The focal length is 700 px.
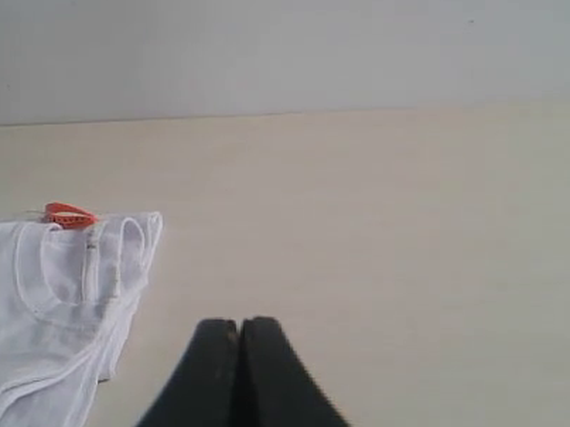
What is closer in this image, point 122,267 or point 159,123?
point 122,267

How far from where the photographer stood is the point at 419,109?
0.70m

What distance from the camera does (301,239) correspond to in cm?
51.5

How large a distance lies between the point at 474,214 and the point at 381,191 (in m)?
0.07

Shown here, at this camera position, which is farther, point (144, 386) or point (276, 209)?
point (276, 209)

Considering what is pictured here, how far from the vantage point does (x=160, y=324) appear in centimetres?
44.4

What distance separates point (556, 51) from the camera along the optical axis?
65.4 centimetres

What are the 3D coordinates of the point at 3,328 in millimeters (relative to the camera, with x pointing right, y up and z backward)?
(-179, -73, -439)

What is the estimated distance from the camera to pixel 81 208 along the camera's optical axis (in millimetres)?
570

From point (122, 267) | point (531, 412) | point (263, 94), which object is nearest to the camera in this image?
point (531, 412)

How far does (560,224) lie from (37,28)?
50.5cm

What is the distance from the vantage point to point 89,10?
2.156 ft

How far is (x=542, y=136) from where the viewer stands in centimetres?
63.2

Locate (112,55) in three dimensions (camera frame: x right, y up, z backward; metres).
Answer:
(-0.173, 0.158, -0.683)

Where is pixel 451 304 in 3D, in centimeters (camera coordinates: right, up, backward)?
(10.3, -5.6, -44.7)

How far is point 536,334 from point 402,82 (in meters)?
0.33

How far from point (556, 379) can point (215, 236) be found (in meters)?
0.25

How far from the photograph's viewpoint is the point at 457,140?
2.080 ft

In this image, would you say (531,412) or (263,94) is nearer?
(531,412)

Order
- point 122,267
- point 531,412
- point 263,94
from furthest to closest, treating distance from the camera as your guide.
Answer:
1. point 263,94
2. point 122,267
3. point 531,412

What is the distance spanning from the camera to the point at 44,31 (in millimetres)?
673

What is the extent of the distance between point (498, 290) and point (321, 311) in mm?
112
